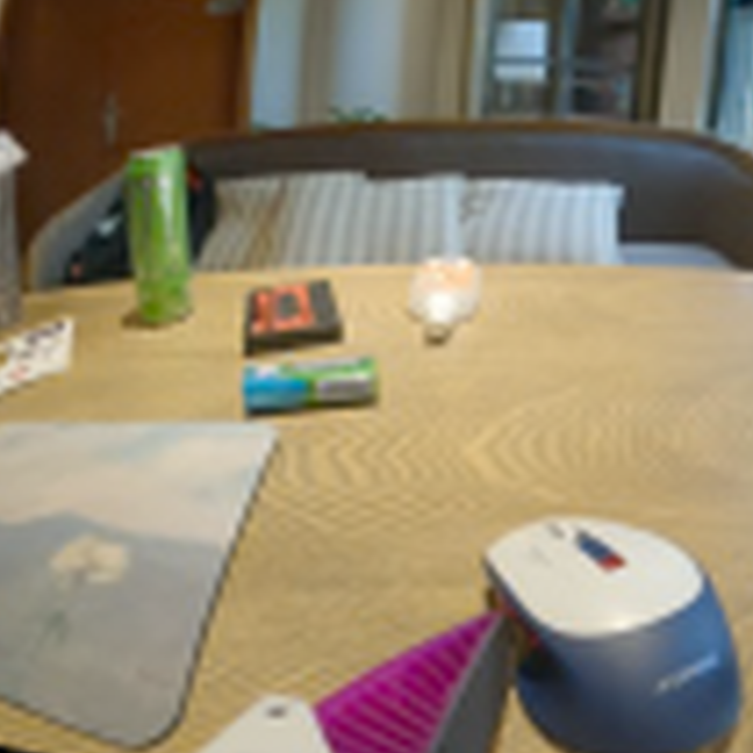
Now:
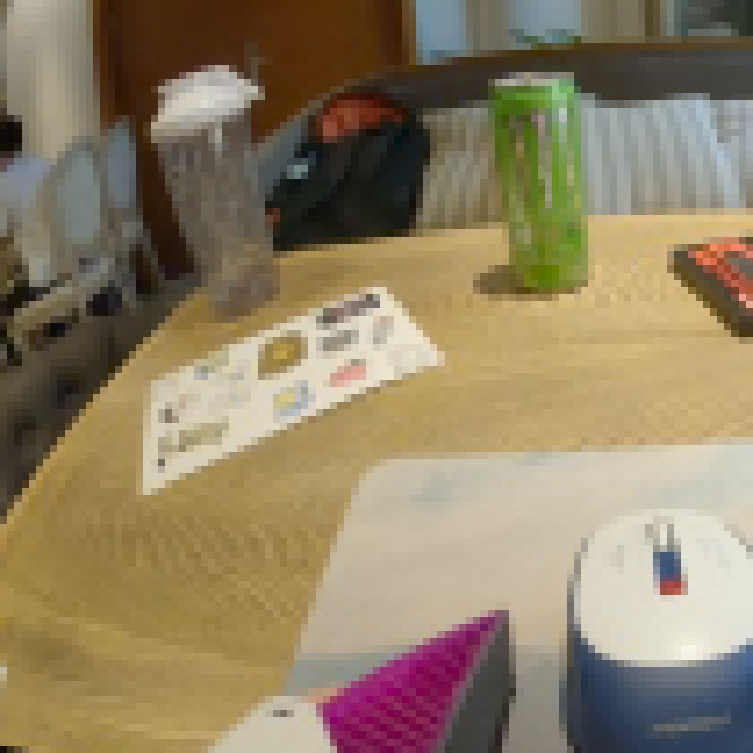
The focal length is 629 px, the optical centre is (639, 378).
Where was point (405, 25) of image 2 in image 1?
[241, 92]
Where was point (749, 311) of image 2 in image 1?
[254, 334]
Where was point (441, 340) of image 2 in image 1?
[76, 355]
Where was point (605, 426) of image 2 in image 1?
[113, 411]
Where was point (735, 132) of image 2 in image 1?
[477, 210]
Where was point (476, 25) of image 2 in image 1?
[304, 97]
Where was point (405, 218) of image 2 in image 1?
hidden
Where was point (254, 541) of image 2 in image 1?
out of view
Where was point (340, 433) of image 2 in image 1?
out of view
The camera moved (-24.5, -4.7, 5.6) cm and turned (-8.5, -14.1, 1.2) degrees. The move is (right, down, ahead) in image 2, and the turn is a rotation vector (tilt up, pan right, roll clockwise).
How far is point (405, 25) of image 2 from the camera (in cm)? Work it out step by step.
Match in image 1: (241, 92)
Lens distortion: too large to triangulate
Depth ≈ 239.5 cm
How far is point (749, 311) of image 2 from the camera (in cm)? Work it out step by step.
Match in image 1: (254, 334)
Lens distortion: too large to triangulate
Depth ≈ 38.3 cm
